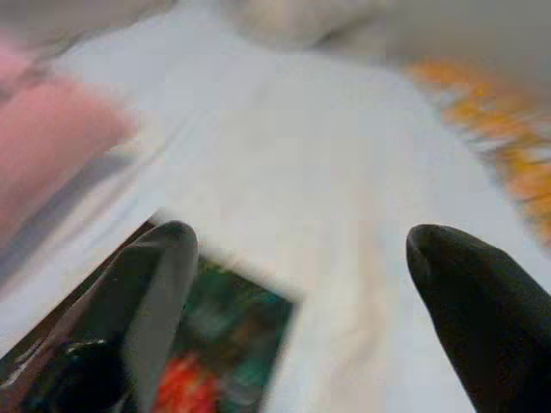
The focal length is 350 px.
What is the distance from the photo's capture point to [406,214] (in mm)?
435

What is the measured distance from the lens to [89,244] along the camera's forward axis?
0.283m

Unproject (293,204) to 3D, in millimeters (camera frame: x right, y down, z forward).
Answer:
(21, 0, 390)

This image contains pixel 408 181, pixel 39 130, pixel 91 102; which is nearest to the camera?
pixel 39 130

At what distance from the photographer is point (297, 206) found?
0.391 meters

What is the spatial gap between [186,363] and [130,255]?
18.4 centimetres

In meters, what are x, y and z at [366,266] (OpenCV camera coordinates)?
(0.091, 0.061, 0.348)

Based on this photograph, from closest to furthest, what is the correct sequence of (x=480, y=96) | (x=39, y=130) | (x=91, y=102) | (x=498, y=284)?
(x=498, y=284), (x=39, y=130), (x=91, y=102), (x=480, y=96)

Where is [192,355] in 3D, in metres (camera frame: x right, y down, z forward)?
(-0.054, 0.100, 0.233)

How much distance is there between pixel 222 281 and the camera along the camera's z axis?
0.919 ft

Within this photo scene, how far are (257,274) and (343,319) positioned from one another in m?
0.081

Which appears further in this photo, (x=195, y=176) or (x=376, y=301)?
(x=195, y=176)

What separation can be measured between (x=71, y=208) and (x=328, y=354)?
0.807ft

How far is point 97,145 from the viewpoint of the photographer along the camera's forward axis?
0.299 m

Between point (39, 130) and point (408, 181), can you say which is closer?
point (39, 130)

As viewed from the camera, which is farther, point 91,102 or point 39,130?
point 91,102

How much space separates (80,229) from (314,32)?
869 mm

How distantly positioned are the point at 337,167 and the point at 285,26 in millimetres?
589

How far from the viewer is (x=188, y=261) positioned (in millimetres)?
96

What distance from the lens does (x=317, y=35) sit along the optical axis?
93.1 cm

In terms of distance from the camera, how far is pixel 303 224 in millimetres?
370

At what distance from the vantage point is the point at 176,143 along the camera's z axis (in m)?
0.418

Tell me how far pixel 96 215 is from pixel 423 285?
0.942ft
